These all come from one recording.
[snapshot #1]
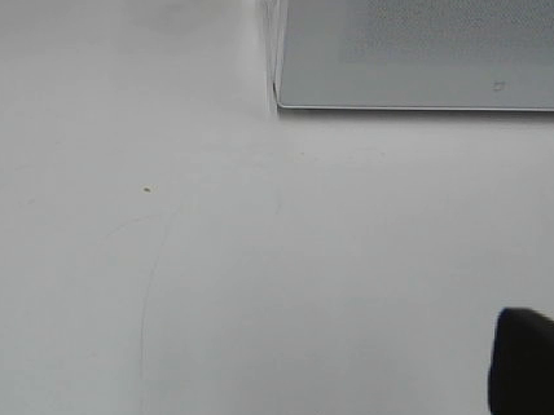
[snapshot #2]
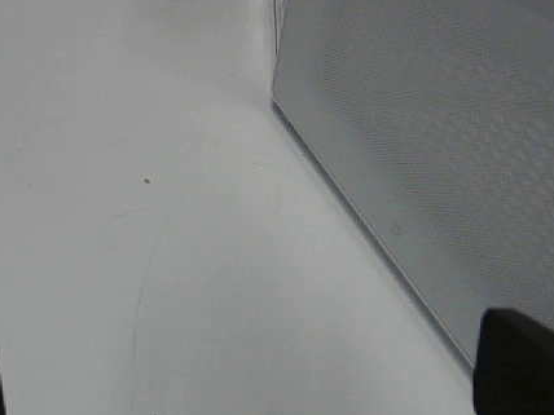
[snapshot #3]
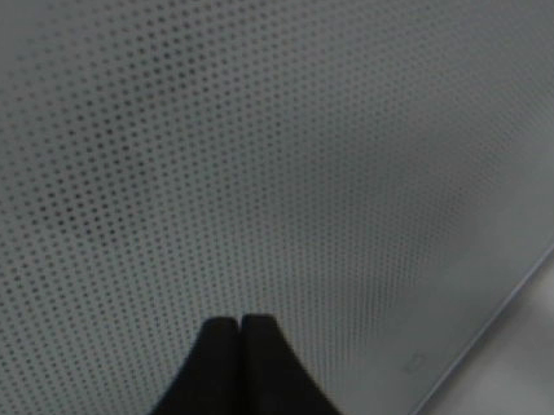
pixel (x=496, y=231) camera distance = 26 cm.
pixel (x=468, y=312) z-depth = 27 cm.
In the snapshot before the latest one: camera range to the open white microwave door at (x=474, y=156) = 36 cm.
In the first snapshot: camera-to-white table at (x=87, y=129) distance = 54 cm.
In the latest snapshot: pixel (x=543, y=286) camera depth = 26 cm.
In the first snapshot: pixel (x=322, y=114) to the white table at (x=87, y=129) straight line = 20 cm.
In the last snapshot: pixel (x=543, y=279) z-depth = 26 cm.
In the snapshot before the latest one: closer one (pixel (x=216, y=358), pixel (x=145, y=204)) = Pixel (x=216, y=358).
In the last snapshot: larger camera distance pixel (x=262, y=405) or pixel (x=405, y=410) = Pixel (x=405, y=410).
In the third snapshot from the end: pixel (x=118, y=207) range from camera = 48 cm.
